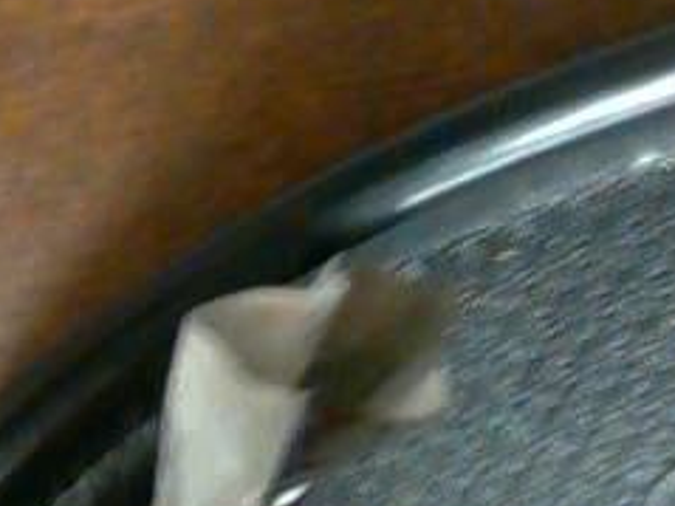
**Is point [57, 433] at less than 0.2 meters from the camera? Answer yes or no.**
yes

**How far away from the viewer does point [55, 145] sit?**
11.4 centimeters

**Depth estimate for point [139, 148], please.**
11.4 centimeters

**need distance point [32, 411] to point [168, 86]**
4.3 centimeters

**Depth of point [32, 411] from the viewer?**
9.5 centimeters

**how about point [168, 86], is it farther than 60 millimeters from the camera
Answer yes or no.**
yes

